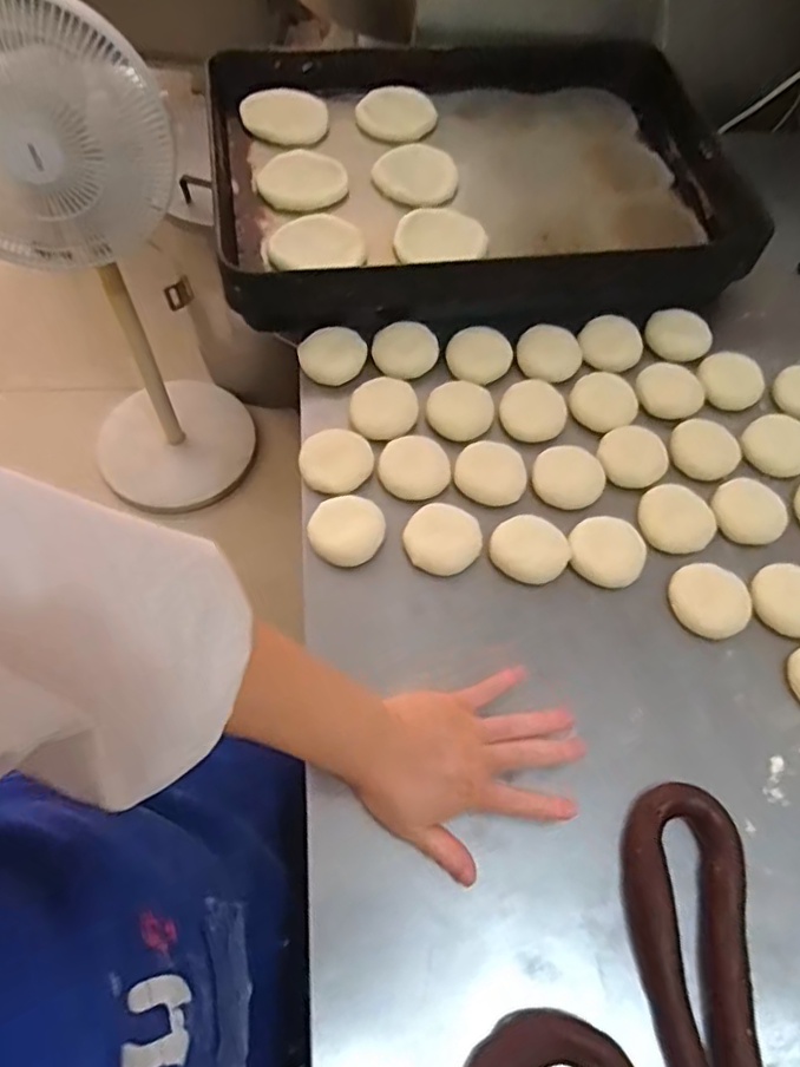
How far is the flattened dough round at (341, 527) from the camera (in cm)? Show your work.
Edge pixels: (306, 532), (385, 532)
True span ≈ 7.2 cm
Span in pixels = 385 - 306 = 79 px
Focal length ≈ 680 px
Depth = focal length · true span / span in pixels = 680 · 7.2 / 79 = 62.0 cm
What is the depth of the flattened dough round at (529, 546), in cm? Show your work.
Edge pixels: (488, 550), (570, 550)
True span ≈ 7.5 cm
Span in pixels = 570 - 488 = 82 px
Depth = focal length · true span / span in pixels = 680 · 7.5 / 82 = 62.2 cm
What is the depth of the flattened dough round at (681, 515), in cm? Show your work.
Edge pixels: (637, 521), (716, 521)
True span ≈ 7.4 cm
Span in pixels = 716 - 637 = 79 px
Depth = focal length · true span / span in pixels = 680 · 7.4 / 79 = 63.7 cm
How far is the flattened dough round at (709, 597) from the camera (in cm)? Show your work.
Edge pixels: (668, 602), (752, 602)
True span ≈ 7.4 cm
Span in pixels = 752 - 668 = 84 px
Depth = focal length · true span / span in pixels = 680 · 7.4 / 84 = 59.9 cm
